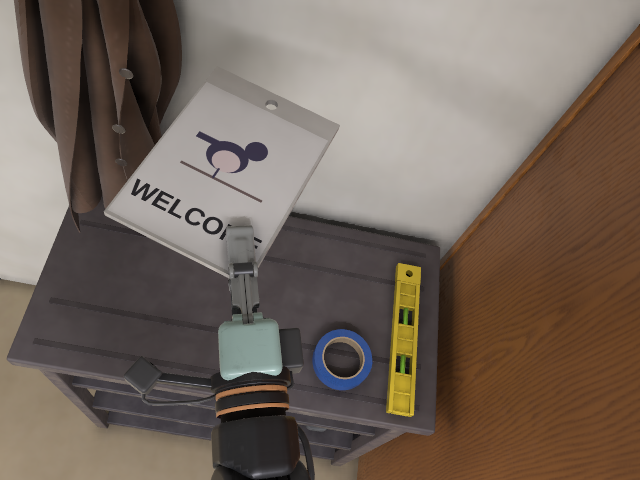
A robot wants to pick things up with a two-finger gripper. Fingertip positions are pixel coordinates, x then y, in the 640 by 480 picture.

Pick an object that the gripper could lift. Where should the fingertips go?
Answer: [[314, 339], [331, 352]]

